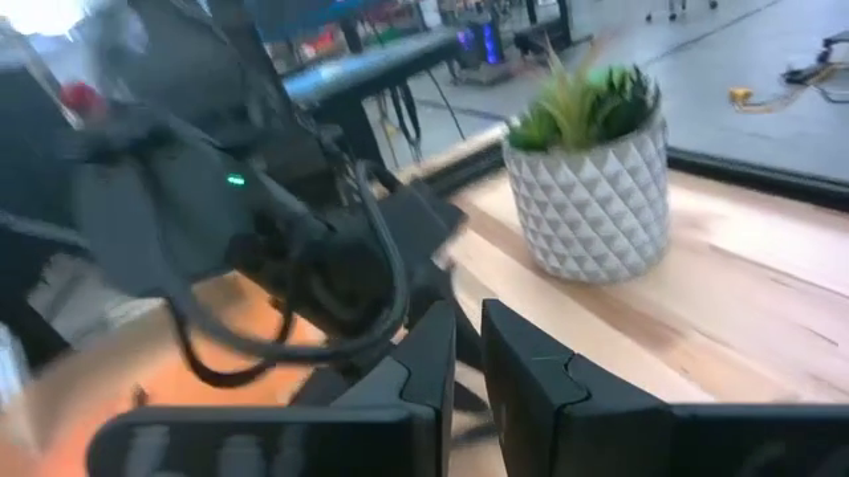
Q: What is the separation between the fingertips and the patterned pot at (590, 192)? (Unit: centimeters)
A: approximately 26 cm
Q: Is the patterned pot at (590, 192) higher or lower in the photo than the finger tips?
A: higher
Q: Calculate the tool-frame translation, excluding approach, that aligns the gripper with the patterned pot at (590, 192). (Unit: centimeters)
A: right 12 cm, then down 3 cm
